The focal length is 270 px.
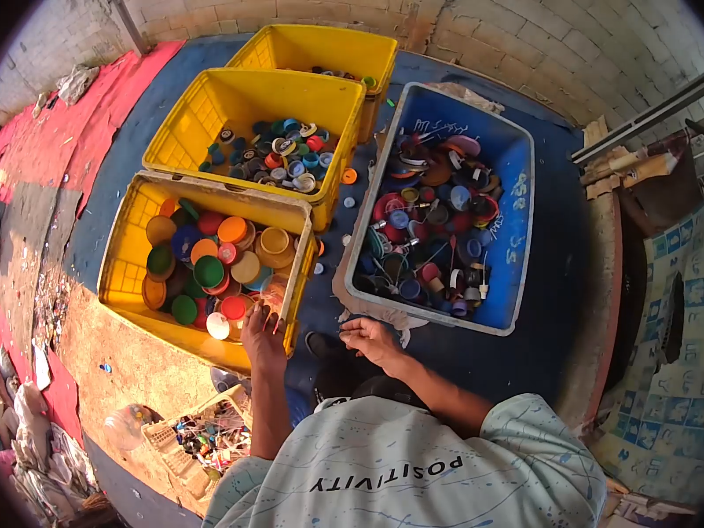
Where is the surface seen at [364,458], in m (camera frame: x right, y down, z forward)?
(0.011, 0.227, 0.256)

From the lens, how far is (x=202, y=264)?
722 millimetres

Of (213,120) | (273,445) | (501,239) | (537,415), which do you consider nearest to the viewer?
(537,415)

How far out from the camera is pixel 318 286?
4.562 feet

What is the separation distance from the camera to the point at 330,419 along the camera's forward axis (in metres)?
0.36

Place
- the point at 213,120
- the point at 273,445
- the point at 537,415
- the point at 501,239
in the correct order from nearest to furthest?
1. the point at 537,415
2. the point at 273,445
3. the point at 501,239
4. the point at 213,120

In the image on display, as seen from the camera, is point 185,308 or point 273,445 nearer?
point 273,445

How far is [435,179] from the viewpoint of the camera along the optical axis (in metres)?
0.82

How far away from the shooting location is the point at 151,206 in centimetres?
70.6

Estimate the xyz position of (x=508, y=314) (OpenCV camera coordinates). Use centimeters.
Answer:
(38.2, 12.5, 57.5)

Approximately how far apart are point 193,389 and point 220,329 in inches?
35.82

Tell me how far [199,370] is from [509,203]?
1719 millimetres

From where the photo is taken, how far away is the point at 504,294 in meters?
0.62

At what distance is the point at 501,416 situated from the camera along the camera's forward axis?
298 mm

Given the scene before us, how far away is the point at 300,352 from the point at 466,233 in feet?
3.17

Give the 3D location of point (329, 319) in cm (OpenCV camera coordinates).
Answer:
(-11.6, 27.6, 133.1)

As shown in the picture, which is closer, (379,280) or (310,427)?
(310,427)

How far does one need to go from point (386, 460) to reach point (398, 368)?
0.19m

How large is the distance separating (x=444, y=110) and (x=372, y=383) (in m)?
0.79

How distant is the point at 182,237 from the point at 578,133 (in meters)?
3.37

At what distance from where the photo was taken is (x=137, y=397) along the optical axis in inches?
50.11

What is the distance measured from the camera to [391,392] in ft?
1.50

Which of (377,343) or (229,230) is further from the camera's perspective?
(229,230)
